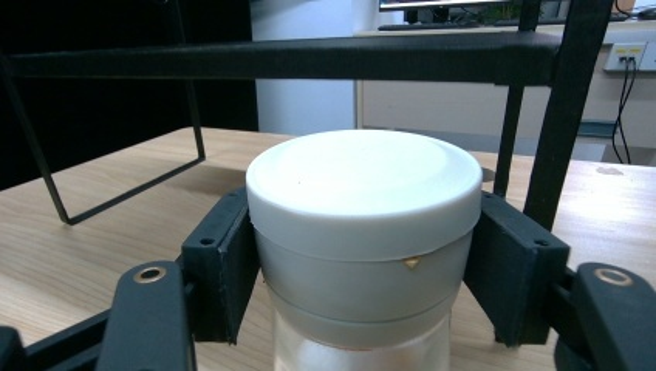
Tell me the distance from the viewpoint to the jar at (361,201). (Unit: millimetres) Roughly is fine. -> 65 mm
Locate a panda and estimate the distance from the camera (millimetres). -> I'd need a view that shows the panda, and this one doesn't.
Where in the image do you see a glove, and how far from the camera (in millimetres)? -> I can't spot any glove.
